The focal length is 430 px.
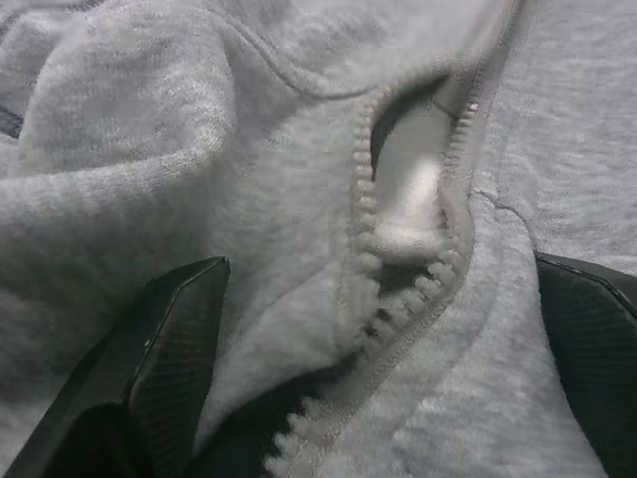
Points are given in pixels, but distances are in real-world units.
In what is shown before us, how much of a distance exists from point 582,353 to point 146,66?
0.341 feet

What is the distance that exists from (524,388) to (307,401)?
1.64 inches

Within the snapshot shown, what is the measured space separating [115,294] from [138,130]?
0.03 m

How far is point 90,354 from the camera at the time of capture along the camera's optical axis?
0.207 feet

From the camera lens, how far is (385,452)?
76mm

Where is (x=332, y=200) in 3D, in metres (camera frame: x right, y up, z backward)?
(0.003, 0.009, -0.105)

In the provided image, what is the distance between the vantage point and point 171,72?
9.3 cm

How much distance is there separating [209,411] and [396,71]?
10.4 cm

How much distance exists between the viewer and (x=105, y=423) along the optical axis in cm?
5.7

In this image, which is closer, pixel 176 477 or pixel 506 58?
pixel 176 477

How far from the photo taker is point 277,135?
0.12 metres

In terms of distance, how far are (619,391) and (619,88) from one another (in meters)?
0.10

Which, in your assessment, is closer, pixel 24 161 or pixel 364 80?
pixel 24 161

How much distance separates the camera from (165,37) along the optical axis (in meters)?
0.10

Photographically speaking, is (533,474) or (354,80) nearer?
(533,474)

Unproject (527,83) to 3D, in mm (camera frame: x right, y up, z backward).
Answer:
(63, 47, -127)

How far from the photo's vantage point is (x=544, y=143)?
0.371ft

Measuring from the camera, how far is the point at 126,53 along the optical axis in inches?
3.63

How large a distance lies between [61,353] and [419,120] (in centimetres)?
10.2

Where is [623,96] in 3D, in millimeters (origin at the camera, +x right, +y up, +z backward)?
(89, 42, -122)

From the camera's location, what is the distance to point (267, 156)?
0.12m
